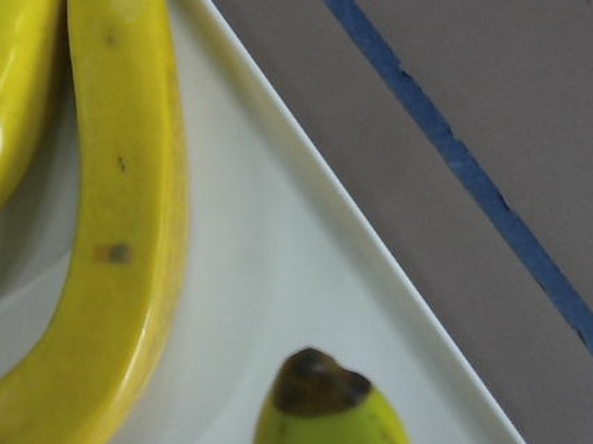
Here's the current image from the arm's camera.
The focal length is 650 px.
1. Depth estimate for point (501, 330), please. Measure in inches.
about 9.6 inches
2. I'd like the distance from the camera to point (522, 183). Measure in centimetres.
about 24.7 centimetres
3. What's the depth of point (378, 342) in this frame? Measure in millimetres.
about 236 millimetres
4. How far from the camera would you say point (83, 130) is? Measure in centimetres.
about 20.3 centimetres
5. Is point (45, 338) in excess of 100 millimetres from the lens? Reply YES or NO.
YES
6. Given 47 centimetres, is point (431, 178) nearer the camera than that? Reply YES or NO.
YES
